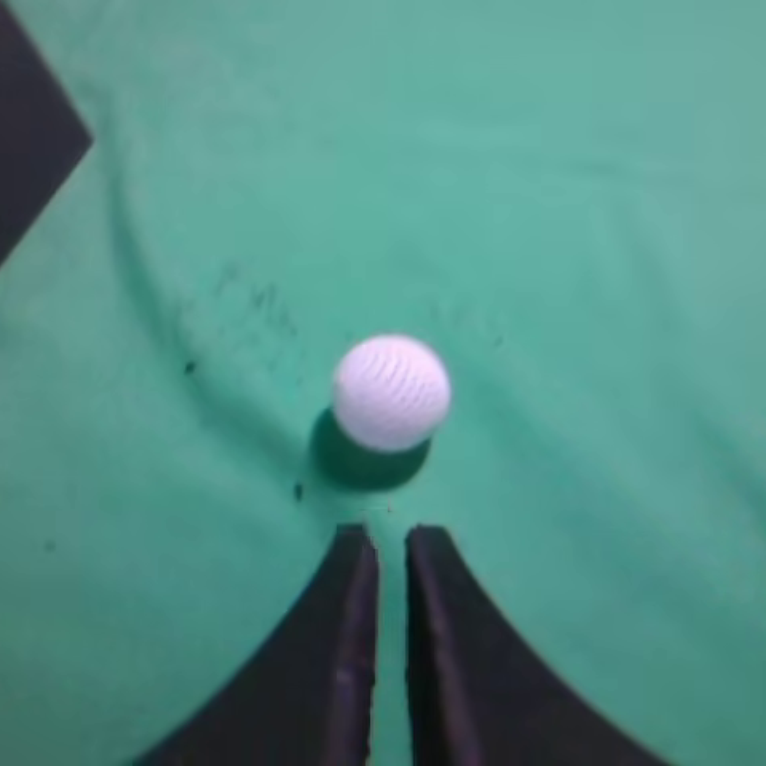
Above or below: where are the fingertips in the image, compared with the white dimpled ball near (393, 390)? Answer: below
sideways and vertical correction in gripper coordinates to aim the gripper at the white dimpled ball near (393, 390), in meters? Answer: 0.005 right; 0.038 down
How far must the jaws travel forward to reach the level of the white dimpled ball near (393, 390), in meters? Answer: 0.119
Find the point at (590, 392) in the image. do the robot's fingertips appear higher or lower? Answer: lower
